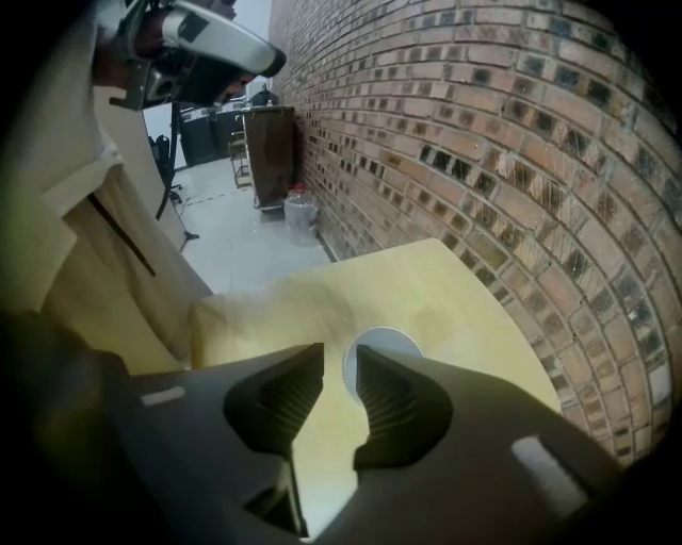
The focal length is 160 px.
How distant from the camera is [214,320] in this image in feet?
0.689

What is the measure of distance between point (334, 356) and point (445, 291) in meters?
0.266

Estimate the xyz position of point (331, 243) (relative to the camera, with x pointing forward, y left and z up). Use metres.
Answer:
(1.236, 0.073, 0.180)

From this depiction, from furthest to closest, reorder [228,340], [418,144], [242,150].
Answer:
[242,150] > [418,144] > [228,340]

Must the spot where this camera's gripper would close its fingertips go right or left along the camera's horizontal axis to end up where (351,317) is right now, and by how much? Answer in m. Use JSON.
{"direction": "right", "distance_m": 0.022}

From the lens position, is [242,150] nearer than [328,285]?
No

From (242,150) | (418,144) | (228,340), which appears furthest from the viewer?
(242,150)

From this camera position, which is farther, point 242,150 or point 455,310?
point 242,150

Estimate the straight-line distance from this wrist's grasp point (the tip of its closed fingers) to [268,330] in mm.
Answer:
156

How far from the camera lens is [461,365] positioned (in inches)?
8.13

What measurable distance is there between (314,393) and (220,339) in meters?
0.192

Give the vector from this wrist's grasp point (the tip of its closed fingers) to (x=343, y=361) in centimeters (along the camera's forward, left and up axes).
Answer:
(9.5, -1.0, -7.8)

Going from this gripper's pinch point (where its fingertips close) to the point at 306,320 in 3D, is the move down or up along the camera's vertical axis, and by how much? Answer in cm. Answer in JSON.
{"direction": "down", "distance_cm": 3.1}

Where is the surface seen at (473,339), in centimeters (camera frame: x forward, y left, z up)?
(23.9, -25.1, -13.9)

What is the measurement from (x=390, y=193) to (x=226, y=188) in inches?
103.29

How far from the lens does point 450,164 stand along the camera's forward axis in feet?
1.068

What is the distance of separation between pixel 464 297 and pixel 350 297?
0.259 m

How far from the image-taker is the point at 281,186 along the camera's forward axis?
1383 millimetres

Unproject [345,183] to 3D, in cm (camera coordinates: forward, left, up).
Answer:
(81.8, -2.4, 45.1)

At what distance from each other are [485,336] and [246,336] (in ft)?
1.410

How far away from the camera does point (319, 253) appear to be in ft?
4.546

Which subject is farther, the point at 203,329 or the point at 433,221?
the point at 433,221

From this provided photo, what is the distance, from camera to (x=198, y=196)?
6.215 ft

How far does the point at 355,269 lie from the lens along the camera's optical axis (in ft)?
1.037

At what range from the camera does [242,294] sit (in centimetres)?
24.9

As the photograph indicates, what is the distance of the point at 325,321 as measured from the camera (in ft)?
0.784

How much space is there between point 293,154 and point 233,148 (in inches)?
57.24
